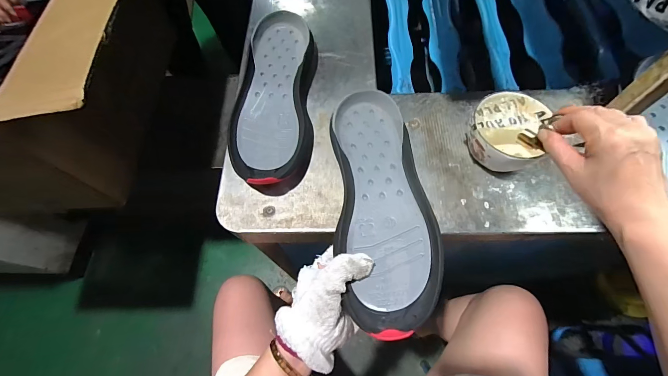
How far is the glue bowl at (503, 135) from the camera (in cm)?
42.4
